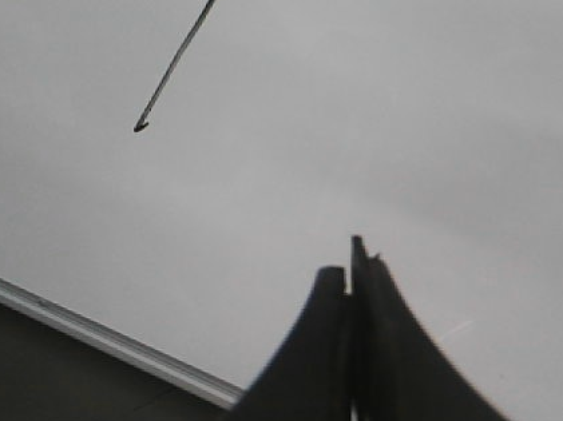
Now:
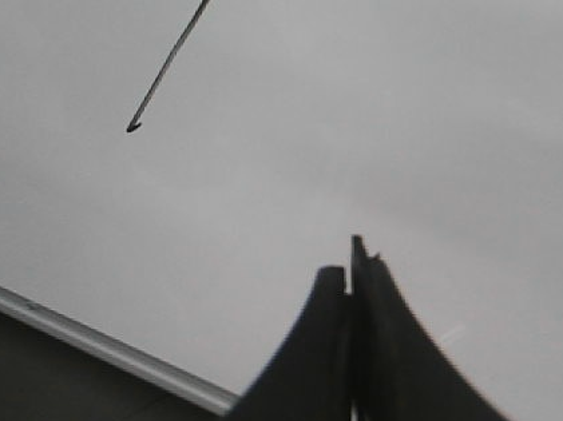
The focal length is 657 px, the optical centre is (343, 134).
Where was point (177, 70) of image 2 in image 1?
[183, 68]
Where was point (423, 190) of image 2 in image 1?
[429, 187]
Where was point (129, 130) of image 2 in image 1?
[136, 129]
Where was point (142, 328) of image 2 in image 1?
[150, 324]
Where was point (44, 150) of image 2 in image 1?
[52, 148]
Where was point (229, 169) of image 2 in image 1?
[235, 166]
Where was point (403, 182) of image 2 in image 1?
[408, 179]
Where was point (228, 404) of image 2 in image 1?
[232, 398]
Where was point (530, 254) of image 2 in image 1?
[536, 250]
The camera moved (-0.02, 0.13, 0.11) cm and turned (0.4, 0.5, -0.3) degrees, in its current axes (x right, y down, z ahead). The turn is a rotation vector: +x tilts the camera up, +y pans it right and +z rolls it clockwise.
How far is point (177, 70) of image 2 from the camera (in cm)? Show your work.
Match in image 1: (183, 68)
Lens distortion: small
Corrected for the turn = (183, 68) rotated by (-0.4, -0.5, 0.3) degrees = (177, 72)
Disparity in y = 72 − 70 = 2 px, too small to triangulate
Estimated depth ≈ 39.3 cm
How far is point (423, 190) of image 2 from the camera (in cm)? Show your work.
Match in image 1: (429, 187)
Lens distortion: small
Corrected for the turn = (429, 187) rotated by (-0.4, -0.5, 0.3) degrees = (423, 192)
Disparity in y = 192 − 190 = 2 px, too small to triangulate
Estimated depth ≈ 34.2 cm
